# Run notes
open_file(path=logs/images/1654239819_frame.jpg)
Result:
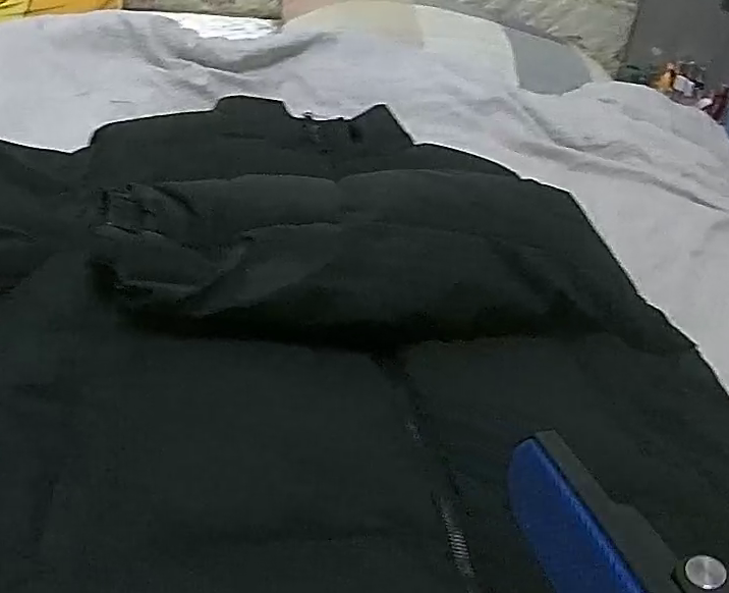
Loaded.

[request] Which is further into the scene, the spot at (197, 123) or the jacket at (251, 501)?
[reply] The spot at (197, 123).
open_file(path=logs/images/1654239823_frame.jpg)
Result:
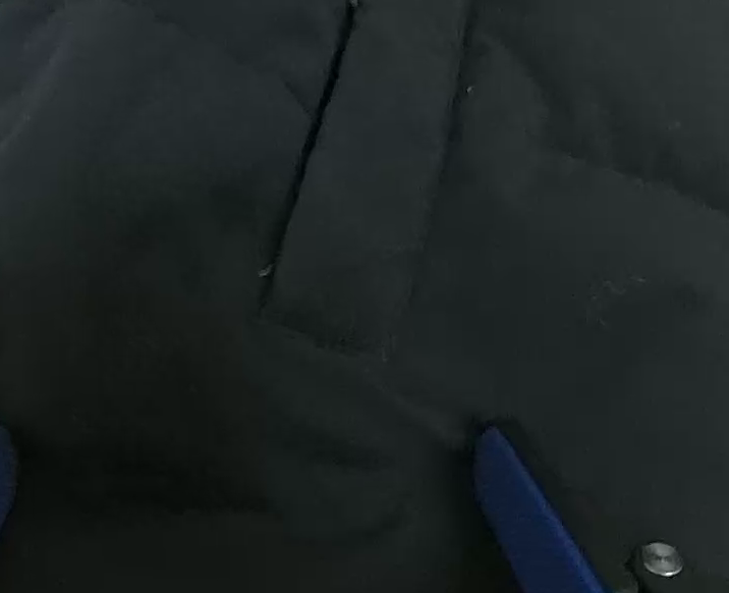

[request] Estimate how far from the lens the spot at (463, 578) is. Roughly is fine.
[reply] 11 centimeters.
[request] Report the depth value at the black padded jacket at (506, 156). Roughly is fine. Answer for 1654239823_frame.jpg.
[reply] 14 centimeters.
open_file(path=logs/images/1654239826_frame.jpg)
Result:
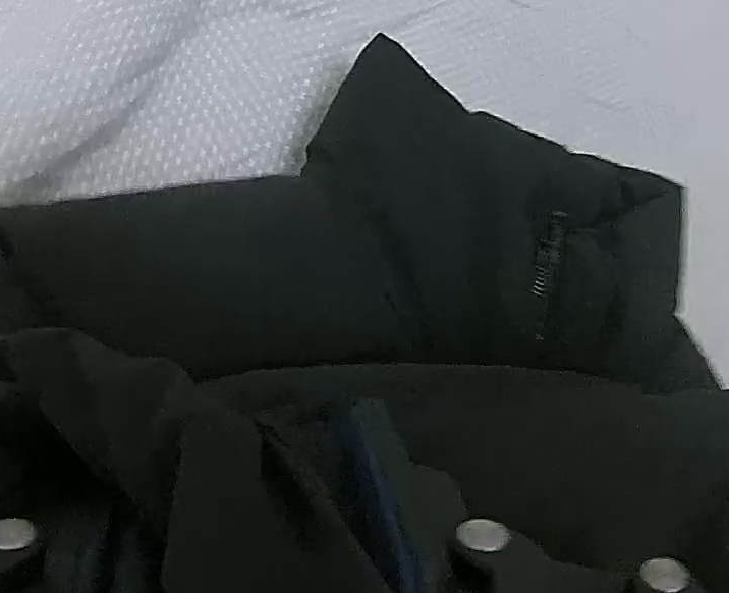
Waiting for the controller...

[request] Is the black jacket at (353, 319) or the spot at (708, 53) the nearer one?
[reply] The black jacket at (353, 319).
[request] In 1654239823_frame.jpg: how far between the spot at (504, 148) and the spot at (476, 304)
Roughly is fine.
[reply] 4 centimeters.
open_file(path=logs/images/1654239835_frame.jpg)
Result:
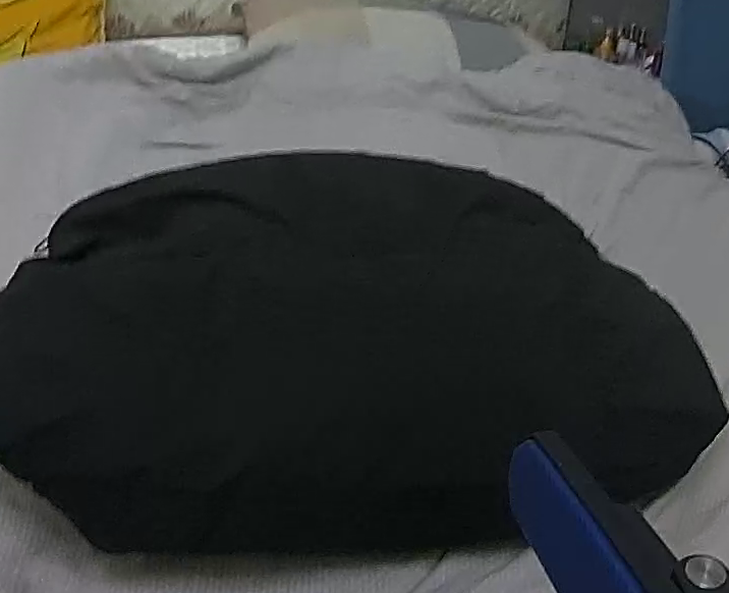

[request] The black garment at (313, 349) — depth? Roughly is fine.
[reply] 34 centimeters.
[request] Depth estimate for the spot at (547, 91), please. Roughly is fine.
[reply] 101 centimeters.
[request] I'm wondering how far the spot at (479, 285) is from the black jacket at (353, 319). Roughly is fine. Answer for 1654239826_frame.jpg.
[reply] 6 centimeters.
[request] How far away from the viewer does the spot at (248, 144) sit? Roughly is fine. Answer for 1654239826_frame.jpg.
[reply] 26 centimeters.
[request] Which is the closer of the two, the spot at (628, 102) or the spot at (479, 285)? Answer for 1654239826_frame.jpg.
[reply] The spot at (479, 285).
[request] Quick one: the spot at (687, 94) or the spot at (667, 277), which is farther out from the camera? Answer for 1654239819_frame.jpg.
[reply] The spot at (687, 94).
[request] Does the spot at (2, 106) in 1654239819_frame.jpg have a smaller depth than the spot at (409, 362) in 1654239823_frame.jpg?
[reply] Nope.
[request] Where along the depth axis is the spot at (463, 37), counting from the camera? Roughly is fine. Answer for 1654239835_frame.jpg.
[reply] 113 centimeters.
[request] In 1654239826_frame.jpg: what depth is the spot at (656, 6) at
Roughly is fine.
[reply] 44 centimeters.
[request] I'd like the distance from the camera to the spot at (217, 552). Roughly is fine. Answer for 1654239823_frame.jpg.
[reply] 10 centimeters.
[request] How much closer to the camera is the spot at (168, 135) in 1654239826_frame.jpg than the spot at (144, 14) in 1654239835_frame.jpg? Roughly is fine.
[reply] 95 centimeters.
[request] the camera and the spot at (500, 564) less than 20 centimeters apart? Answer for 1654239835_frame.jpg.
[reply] Nope.
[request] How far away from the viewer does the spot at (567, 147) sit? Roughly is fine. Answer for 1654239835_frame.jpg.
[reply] 92 centimeters.
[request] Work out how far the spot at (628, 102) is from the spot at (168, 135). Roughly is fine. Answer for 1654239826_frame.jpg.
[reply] 32 centimeters.
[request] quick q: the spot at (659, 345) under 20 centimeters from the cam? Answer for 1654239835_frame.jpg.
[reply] Nope.
